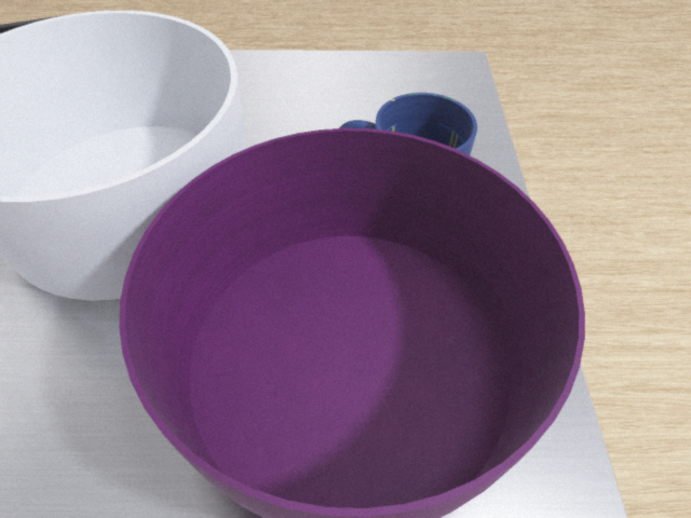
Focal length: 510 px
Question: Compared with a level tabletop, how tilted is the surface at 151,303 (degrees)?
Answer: 87

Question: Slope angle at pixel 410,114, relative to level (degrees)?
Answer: 88

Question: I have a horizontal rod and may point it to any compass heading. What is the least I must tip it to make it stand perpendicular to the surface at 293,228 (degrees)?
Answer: 9

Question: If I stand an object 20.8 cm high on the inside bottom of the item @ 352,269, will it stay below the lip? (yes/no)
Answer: no

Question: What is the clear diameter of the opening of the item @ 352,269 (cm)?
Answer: 22.7

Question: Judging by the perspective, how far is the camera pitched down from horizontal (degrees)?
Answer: 52

